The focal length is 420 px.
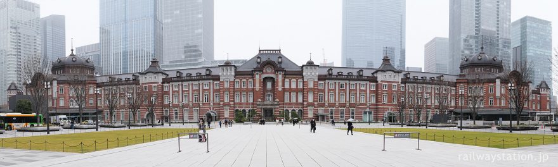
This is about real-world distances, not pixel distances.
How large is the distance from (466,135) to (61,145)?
3492 cm

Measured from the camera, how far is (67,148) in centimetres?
2733

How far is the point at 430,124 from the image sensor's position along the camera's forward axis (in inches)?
2822

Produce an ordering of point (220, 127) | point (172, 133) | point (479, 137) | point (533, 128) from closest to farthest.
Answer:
point (479, 137)
point (172, 133)
point (533, 128)
point (220, 127)

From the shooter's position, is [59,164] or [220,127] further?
[220,127]

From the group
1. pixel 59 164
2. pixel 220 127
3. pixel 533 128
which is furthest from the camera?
pixel 220 127

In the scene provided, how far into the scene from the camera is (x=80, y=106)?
66.8 m

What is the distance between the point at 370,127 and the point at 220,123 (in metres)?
22.8

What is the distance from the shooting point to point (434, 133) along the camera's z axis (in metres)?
45.2

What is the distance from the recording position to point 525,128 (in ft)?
170

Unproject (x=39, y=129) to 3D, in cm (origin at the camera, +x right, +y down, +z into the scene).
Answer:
(-2884, 554, 5084)

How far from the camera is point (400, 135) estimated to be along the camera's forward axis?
81.4 feet

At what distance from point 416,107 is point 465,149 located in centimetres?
5345

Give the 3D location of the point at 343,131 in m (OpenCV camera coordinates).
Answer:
(7.23, 5.45, 47.41)

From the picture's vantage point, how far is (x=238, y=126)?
6912 centimetres

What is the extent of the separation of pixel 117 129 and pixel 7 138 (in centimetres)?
2479

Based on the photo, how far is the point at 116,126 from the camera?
6794 centimetres

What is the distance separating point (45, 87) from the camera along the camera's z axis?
157 ft

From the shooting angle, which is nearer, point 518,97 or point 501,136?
point 501,136

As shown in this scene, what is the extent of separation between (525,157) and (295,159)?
11339 mm

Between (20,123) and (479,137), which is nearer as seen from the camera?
(479,137)

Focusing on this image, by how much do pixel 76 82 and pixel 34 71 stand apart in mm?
23552

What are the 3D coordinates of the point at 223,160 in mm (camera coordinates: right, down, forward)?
(-2602, 3643, 19797)
